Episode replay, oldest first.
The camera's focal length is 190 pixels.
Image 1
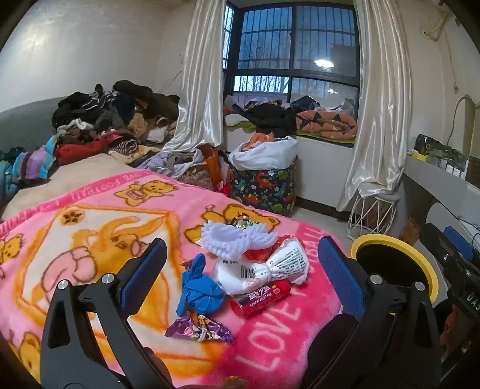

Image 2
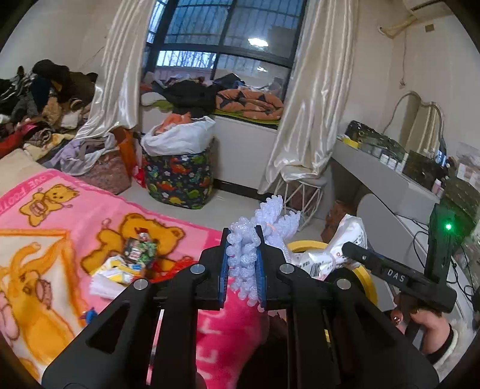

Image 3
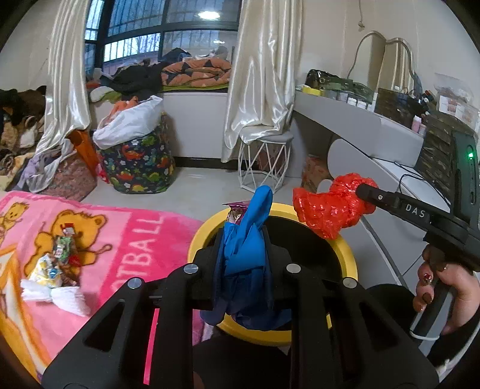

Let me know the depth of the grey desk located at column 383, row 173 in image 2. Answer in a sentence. Looking through the camera, the grey desk located at column 383, row 173 in image 2 is about 0.6 m away.
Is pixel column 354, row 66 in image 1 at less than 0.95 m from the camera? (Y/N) N
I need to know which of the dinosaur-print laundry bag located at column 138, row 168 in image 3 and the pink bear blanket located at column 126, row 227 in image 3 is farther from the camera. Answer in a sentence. Comparing how far the dinosaur-print laundry bag located at column 138, row 168 in image 3 and the pink bear blanket located at column 126, row 227 in image 3 are from the camera, the farther is the dinosaur-print laundry bag.
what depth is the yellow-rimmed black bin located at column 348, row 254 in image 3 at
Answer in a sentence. The depth at the yellow-rimmed black bin located at column 348, row 254 in image 3 is 0.3 m.
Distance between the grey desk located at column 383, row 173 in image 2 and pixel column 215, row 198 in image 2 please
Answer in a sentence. From the grey desk located at column 383, row 173 in image 2 to pixel column 215, row 198 in image 2 it is 1.2 m.
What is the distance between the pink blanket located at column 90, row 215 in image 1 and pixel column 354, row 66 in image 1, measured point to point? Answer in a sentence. distance from the pink blanket located at column 90, row 215 in image 1 to pixel column 354, row 66 in image 1 is roughly 2.6 m
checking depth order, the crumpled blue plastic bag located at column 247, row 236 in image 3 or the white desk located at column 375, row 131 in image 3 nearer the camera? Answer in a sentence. In the comparison between the crumpled blue plastic bag located at column 247, row 236 in image 3 and the white desk located at column 375, row 131 in image 3, the closer to the camera is the crumpled blue plastic bag.
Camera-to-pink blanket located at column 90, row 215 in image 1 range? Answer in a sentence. The camera sees the pink blanket located at column 90, row 215 in image 1 at a depth of 0.4 m.
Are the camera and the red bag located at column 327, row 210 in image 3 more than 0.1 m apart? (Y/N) Y
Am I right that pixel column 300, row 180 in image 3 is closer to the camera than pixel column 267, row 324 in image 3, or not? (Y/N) N
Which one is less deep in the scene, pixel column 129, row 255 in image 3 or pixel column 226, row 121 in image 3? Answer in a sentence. Of pixel column 226, row 121 in image 3 and pixel column 129, row 255 in image 3, the one nearer the lens is pixel column 129, row 255 in image 3.
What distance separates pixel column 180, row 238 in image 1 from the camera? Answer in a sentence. The camera sees pixel column 180, row 238 in image 1 at a depth of 0.4 m.
